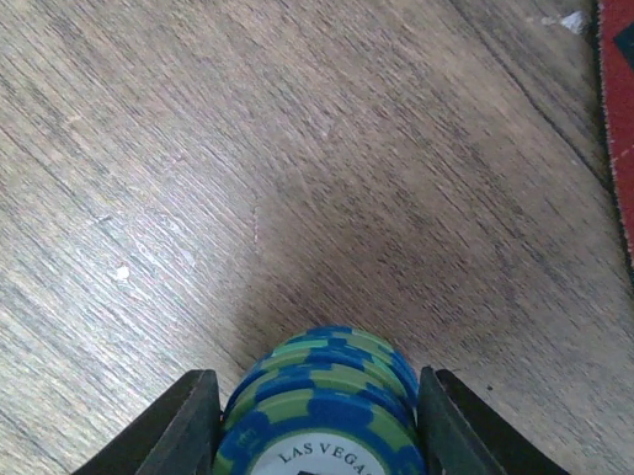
If you stretched a string from the spot at pixel (337,142) straight to the spot at pixel (554,414), how long would it be (cm)? A rough figure will do. Just the number.
=> 8
What's the camera depth reading for the spot at pixel (117,234) (cm)? A rough figure will do. Just the number.
=> 11
Would the spot at pixel (554,414) be more than 8 cm from the camera in this shot? Reply YES or NO.
=> YES
What's the range from the camera to the spot at pixel (446,250) (cm)? A rough figure will do. Just the number.
=> 11
